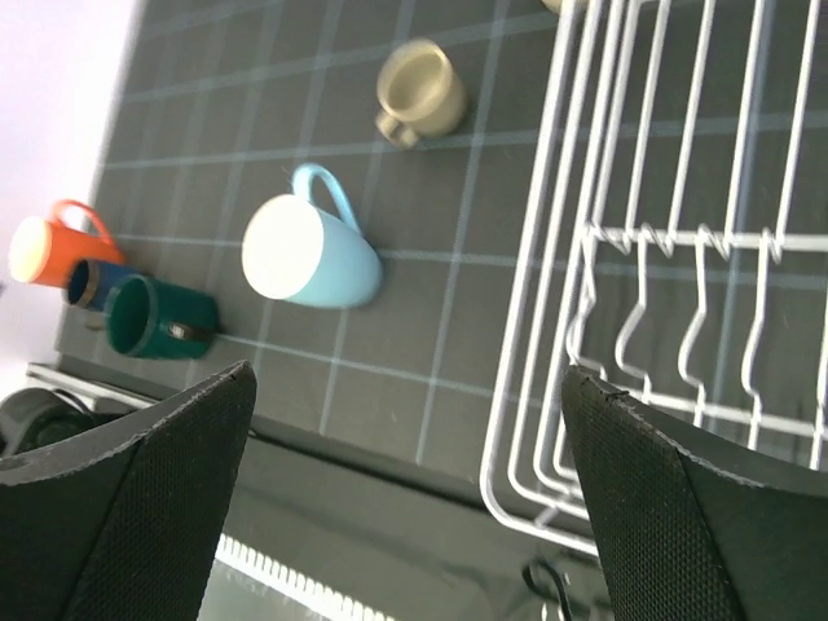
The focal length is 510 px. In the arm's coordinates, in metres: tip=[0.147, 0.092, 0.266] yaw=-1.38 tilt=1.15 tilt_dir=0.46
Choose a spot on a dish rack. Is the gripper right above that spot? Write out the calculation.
Dish rack: at (602, 29)
Spot straight below the gripper: (592, 398)
Offset right in the picture: about 0.028 m
Offset up in the picture: about 0.296 m
Picture right, in the arm's axes = (cos(yaw), sin(yaw)) = (cos(-1.38), sin(-1.38)) = (0.190, -0.982)
Picture up, in the arm's axes = (-sin(yaw), cos(yaw)) = (0.982, 0.190)
Move = offset right * picture right + offset up * picture up = 0.028 * (0.190, -0.982) + 0.296 * (0.982, 0.190) = (0.296, 0.029) m
Goal = tip + move = (0.147, 0.092) + (0.296, 0.029) = (0.443, 0.121) m
Distance to move = sqrt(0.296^2 + 0.029^2) = 0.297 m
Lined up (within 0.02 m)? 0.297 >= 0.02, so no
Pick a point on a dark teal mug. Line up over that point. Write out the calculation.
Dark teal mug: at (157, 317)
Spot straight below the gripper: (592, 398)
Offset right in the picture: about -0.404 m
Offset up in the picture: about 0.081 m
Picture right, in the arm's axes = (cos(yaw), sin(yaw)) = (cos(-1.38), sin(-1.38)) = (0.190, -0.982)
Picture up, in the arm's axes = (-sin(yaw), cos(yaw)) = (0.982, 0.190)
Move = offset right * picture right + offset up * picture up = -0.404 * (0.190, -0.982) + 0.081 * (0.982, 0.190) = (0.003, 0.412) m
Goal = tip + move = (0.147, 0.092) + (0.003, 0.412) = (0.150, 0.504) m
Distance to move = sqrt(0.003^2 + 0.412^2) = 0.412 m
Lined up before the move (within 0.02 m)? 0.412 >= 0.02, so no
